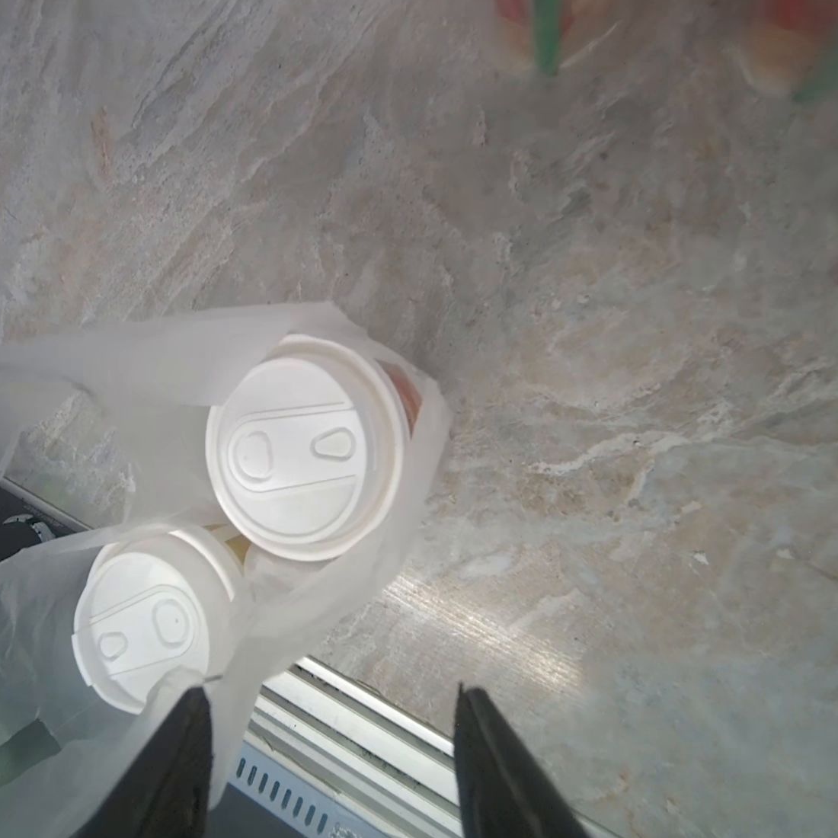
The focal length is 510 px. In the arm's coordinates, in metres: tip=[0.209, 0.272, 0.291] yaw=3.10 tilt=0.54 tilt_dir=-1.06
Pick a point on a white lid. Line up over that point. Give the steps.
White lid: at (307, 433)
Going straight down, the gripper lands at: (467, 497)
Offset right in the image ~ -0.047 m
Offset up in the image ~ 0.047 m
Image right, in the arm's axes = (cos(yaw), sin(yaw)) = (cos(3.10), sin(3.10)) = (-0.999, 0.042)
Image up, in the arm's axes = (-sin(yaw), cos(yaw)) = (-0.042, -0.999)
Move = offset right * image right + offset up * image up = -0.047 * (-0.999, 0.042) + 0.047 * (-0.042, -0.999) = (0.045, -0.049) m
Goal = tip + move = (0.209, 0.272) + (0.045, -0.049) = (0.254, 0.223) m
Distance to move = sqrt(0.045**2 + (-0.049)**2) = 0.067 m
Lined up before the move (within 0.02 m)? 0.067 >= 0.02, so no
